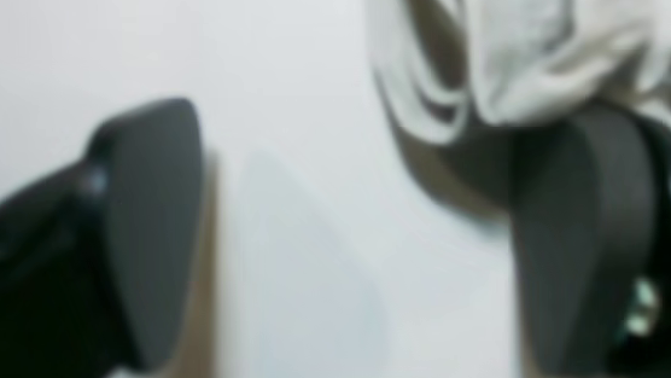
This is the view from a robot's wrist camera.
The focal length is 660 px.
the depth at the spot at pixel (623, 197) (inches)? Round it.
3 inches.
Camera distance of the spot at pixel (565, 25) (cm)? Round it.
Estimated at 9 centimeters.
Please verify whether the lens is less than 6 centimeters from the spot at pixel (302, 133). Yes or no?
no
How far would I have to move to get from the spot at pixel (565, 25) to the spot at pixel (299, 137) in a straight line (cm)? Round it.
The distance is about 5 centimeters.
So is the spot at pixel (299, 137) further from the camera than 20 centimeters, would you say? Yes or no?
no
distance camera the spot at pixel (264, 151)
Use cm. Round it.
Depth: 13 centimeters.
